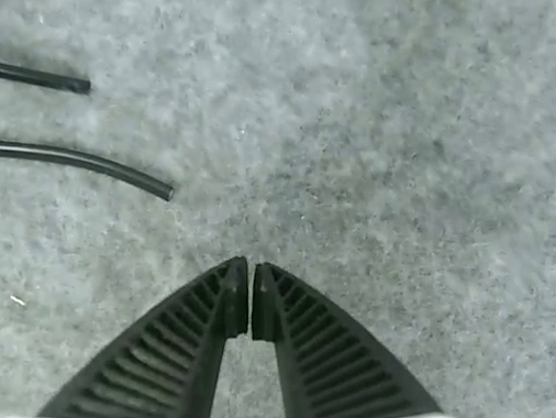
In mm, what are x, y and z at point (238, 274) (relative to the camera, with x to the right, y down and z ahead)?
(-10, 16, 124)

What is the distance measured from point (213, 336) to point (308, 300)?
0.076 ft

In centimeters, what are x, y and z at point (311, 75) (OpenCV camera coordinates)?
(1.0, -4.1, 15.1)

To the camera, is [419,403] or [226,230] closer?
[419,403]

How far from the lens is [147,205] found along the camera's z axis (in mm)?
147

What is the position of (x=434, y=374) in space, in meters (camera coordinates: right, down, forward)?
(0.049, 0.051, 0.155)

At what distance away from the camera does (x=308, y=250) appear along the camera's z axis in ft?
0.496

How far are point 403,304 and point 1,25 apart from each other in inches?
5.68

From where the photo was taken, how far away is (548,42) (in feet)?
0.518

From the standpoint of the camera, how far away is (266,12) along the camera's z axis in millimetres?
149

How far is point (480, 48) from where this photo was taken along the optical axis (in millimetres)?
156

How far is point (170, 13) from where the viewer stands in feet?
0.482

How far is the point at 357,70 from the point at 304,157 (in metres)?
0.032

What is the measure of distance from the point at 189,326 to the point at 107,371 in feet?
0.070

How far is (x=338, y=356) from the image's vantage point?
0.096 metres

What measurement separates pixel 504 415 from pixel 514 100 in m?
0.100

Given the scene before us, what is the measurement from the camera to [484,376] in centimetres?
15.6

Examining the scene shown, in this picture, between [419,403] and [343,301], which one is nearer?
[419,403]

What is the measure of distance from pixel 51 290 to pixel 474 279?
0.127 meters

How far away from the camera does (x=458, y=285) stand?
15.6 cm
